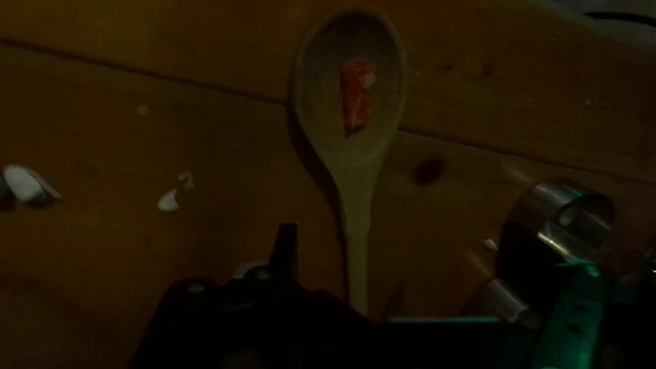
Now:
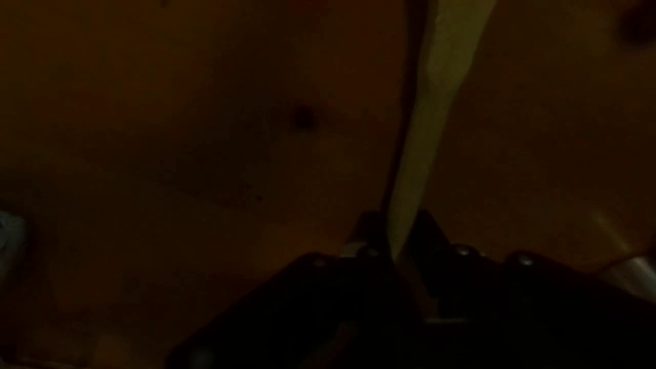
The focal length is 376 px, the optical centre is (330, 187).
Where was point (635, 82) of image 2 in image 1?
[440, 201]
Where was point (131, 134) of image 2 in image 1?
[141, 324]
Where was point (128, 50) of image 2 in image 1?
[133, 279]
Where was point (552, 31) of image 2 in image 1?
[382, 194]
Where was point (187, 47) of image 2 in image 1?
[170, 267]
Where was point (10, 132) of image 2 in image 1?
[57, 350]
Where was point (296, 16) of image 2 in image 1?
[233, 232]
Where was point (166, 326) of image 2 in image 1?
out of view
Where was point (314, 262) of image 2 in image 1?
on the gripper
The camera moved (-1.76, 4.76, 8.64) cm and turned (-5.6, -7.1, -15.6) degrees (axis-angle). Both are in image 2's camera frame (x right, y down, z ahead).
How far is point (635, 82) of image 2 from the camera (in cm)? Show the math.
Match in image 1: (440, 201)
Lens distortion: small
Without the rotation = (440, 201) rotated by (5.6, 7.1, 15.6) degrees = (489, 201)
Parallax in x = 489 - 635 = -146 px
Pixels from centre = 489 - 330 = 159 px
Depth = (focal length × move right - pixels from centre × move ahead) / parallax = (376 × (-1.76) - 159 × 8.64) / (-146) = (-661.76 - 1373.76) / (-146) = -2035.52 / (-146) = 13.9 cm
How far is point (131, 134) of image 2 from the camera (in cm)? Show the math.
Match in image 1: (141, 324)
Lens distortion: small
Without the rotation = (141, 324) rotated by (5.6, 7.1, 15.6) degrees = (177, 233)
Parallax in y = 233 - 134 = 99 px
Pixels from centre = 233 - 187 = 46 px
Depth = (focal length × move down - pixels from centre × move ahead) / parallax = (376 × 4.76 - 46 × 8.64) / 99 = (1789.76 - 397.44) / 99 = 1392.32 / 99 = 14.1 cm
